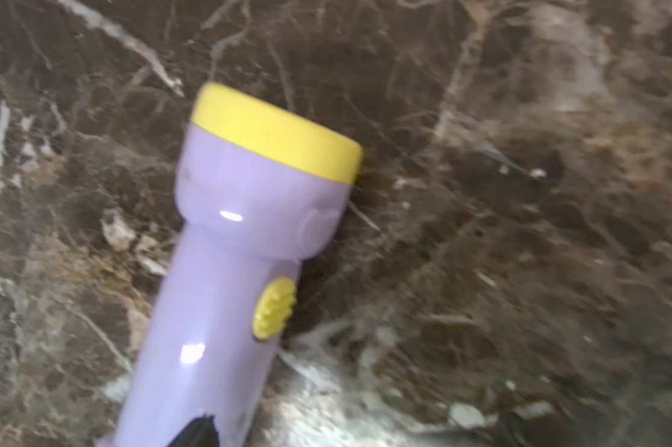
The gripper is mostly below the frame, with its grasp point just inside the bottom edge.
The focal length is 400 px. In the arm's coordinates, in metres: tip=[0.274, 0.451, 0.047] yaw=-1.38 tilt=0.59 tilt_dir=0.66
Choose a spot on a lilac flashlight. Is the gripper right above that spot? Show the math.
Lilac flashlight: at (229, 286)
Spot straight below the gripper: (386, 387)
Error right in the picture ≈ -0.031 m
Error up in the picture ≈ 0.033 m
Picture right, in the arm's axes = (cos(yaw), sin(yaw)) = (cos(-1.38), sin(-1.38)) = (0.190, -0.982)
Picture up, in the arm's axes = (-sin(yaw), cos(yaw)) = (0.982, 0.190)
Move = error right × picture right + error up × picture up = -0.031 × (0.190, -0.982) + 0.033 × (0.982, 0.190) = (0.027, 0.037) m
Goal = tip + move = (0.274, 0.451) + (0.027, 0.037) = (0.301, 0.488) m
Length of the move = √(0.027² + 0.037²) = 0.046 m
Lined up (within 0.02 m)? 0.046 ≥ 0.02, so no
